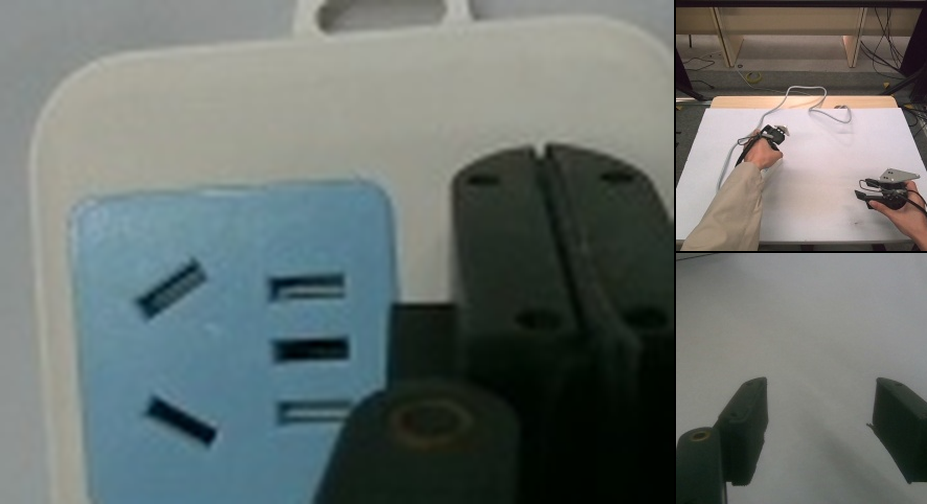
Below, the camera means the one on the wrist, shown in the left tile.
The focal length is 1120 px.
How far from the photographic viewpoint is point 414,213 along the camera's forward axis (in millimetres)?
112

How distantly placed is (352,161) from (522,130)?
1.7 cm

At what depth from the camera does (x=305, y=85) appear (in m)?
0.11

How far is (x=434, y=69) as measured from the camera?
0.364 ft

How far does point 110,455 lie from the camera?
0.12 meters

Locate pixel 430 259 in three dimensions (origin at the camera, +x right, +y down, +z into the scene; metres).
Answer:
(0.010, 0.001, 0.112)

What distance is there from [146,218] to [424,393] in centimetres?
5.1

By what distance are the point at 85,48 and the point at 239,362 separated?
0.181ft

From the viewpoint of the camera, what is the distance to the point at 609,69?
4.22 inches

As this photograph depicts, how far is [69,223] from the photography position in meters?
0.12

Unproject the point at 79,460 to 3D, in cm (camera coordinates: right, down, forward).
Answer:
(-2.6, 2.2, 12.3)

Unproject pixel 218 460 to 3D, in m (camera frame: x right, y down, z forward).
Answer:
(-0.012, 0.021, 0.119)

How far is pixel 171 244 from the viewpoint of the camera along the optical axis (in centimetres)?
11.8

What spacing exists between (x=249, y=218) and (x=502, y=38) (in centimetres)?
3.1

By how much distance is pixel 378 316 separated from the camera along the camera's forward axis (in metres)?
0.11

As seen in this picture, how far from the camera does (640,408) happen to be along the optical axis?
74 mm
